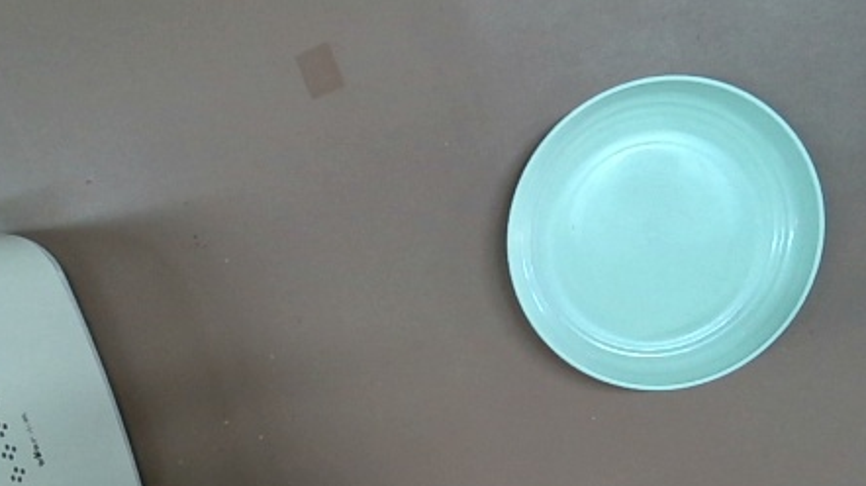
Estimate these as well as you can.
Do you know how wide the mint-green plate at (x=667, y=218) is (millimeters)?
The physical width of the mint-green plate at (x=667, y=218) comes out to 200 millimetres.
